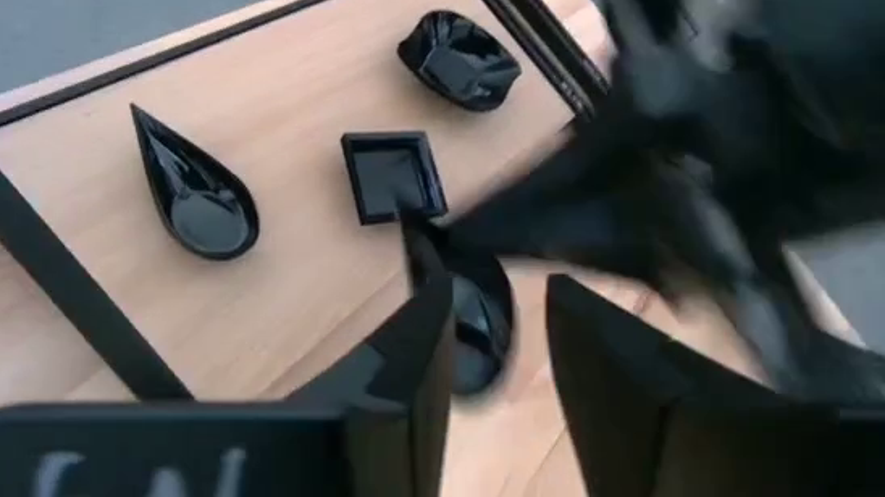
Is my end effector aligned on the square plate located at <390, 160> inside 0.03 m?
no
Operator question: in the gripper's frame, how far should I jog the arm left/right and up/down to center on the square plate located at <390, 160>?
left by 0.057 m, down by 0.035 m
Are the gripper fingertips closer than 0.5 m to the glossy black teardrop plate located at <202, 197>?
yes
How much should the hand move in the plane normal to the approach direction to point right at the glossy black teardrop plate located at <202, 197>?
left by 0.153 m, down by 0.037 m
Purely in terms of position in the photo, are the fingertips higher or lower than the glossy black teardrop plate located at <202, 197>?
lower
